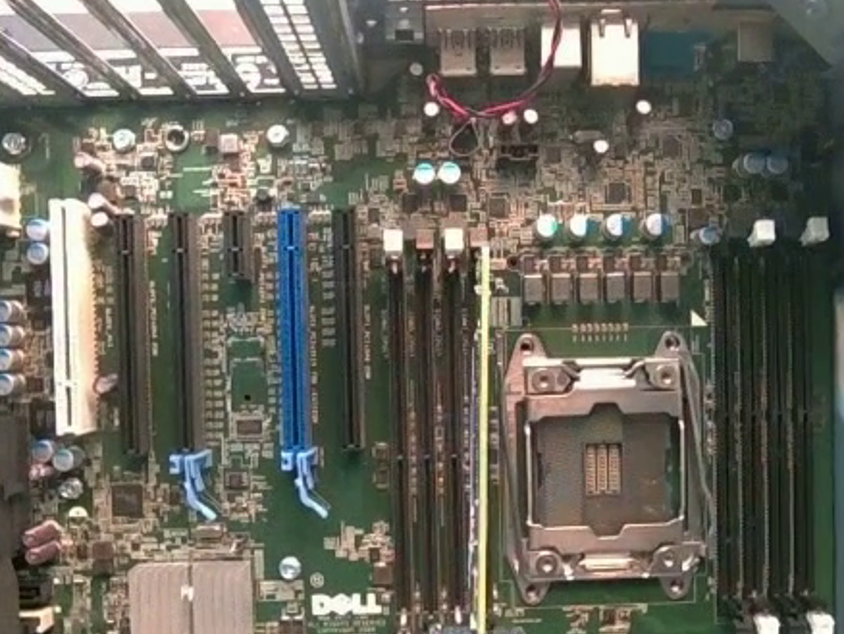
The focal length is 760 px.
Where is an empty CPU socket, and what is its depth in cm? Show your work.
Pixel: (602, 467)
Opposite edges: (600, 359), (606, 578)
Apparent span = sqrt((606 - 600)^2 + (578 - 359)^2) = 219 px
Real span: about 8.4 cm
Depth = focal length * real span / apparent span = 760 * 8.4 / 219 = 29.2 cm
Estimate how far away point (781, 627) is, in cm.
28.3
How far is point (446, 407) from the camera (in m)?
0.29
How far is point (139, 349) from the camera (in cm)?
28.3
